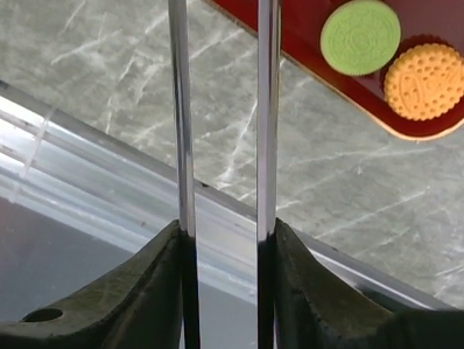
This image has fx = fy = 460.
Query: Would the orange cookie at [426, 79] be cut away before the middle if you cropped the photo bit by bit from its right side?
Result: yes
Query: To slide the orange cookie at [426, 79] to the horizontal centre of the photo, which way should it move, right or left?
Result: left
